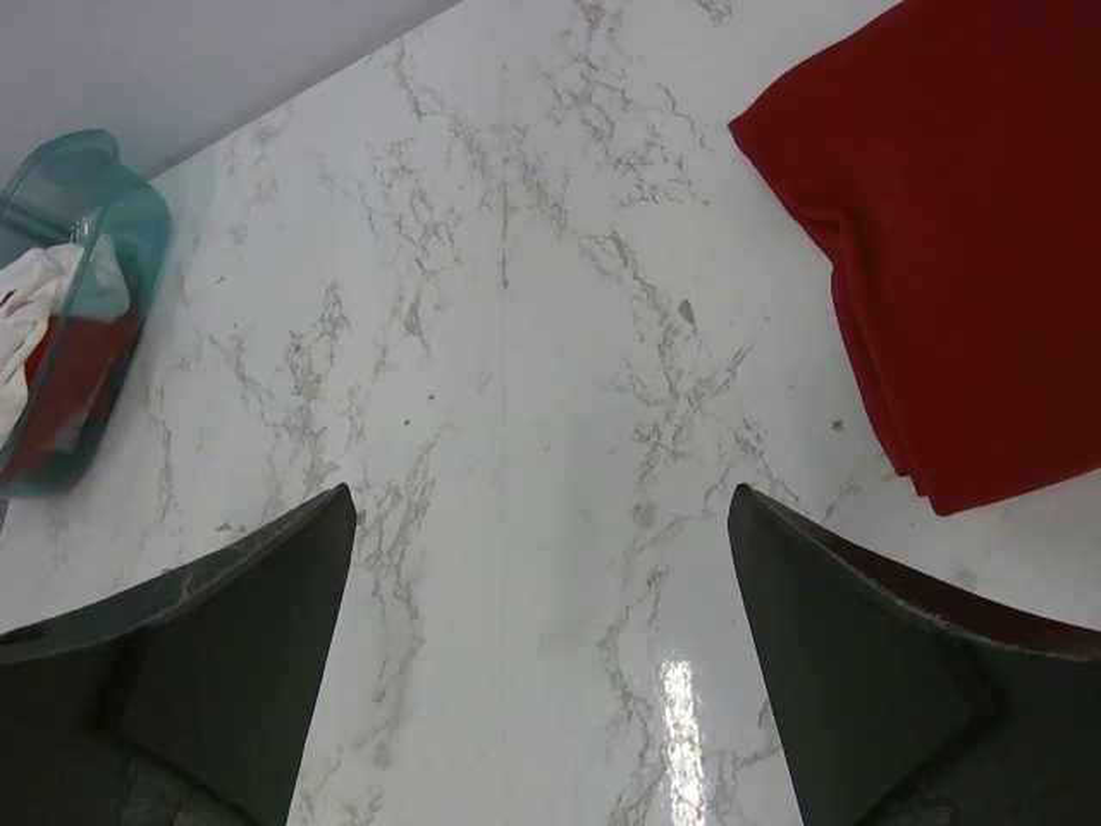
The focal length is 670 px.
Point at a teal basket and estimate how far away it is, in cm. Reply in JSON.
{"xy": [71, 193], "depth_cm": 70.4}
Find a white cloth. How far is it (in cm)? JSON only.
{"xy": [36, 283], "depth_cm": 54.3}
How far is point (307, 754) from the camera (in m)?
0.383
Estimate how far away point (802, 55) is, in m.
0.354
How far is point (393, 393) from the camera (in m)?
0.433
